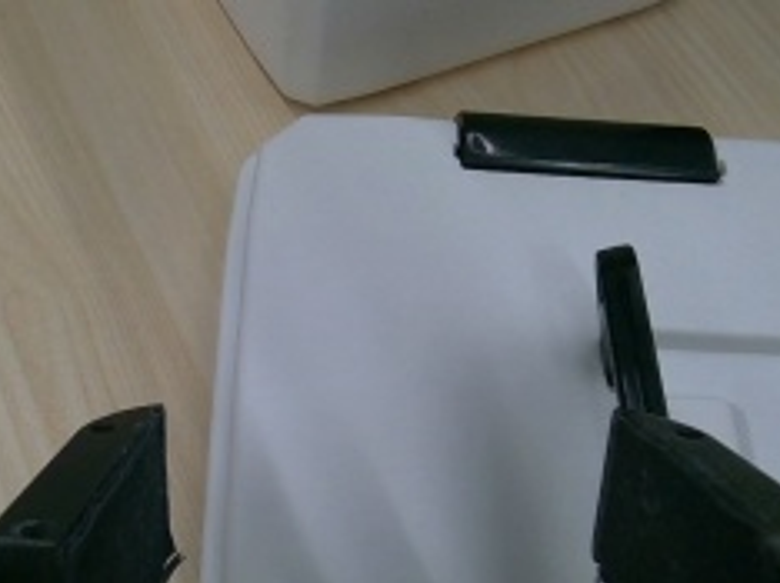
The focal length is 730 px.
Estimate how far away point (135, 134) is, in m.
0.215
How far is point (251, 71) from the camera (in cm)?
22.7
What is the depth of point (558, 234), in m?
0.176
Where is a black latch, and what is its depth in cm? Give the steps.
Position in the image: (585, 148)
Edge pixels: (456, 139), (719, 157)
Apparent size = √((719 − 456)² + (157 − 139)²) = 264 px
Physical size ≈ 6.9 cm
Depth = focal length × physical size ÷ apparent size = 730 × 6.9 ÷ 264 = 19.1 cm
